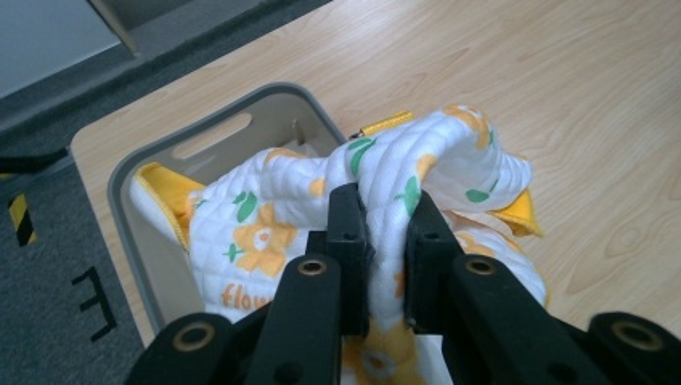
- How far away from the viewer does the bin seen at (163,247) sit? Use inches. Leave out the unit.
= 12.1
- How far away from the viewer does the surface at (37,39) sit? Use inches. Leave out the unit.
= 42.7
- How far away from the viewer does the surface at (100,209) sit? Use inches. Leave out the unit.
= 15.1
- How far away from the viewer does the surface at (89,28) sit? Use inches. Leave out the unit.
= 44.9
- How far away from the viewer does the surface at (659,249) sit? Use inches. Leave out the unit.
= 13.0
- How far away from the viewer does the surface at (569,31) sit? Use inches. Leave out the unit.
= 17.8
